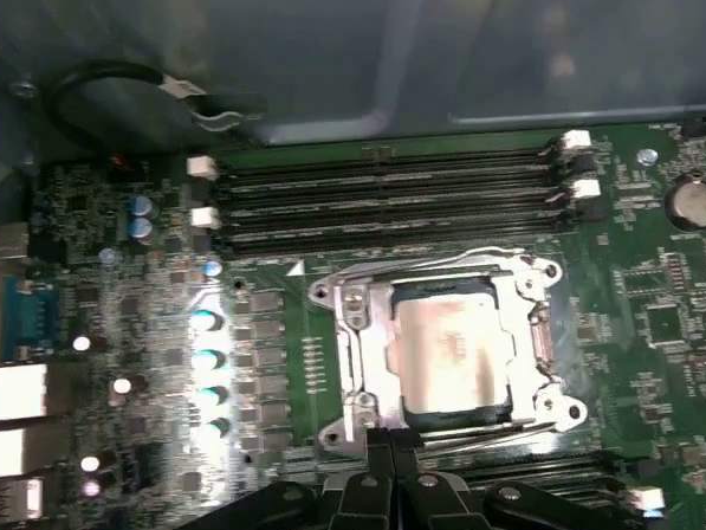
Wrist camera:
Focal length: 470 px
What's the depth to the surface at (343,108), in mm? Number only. 183
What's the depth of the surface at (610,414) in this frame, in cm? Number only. 18.2
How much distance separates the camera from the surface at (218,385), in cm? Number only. 17.8
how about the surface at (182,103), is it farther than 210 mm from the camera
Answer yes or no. no
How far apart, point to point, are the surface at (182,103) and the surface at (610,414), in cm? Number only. 19.8
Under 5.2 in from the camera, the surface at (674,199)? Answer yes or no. no
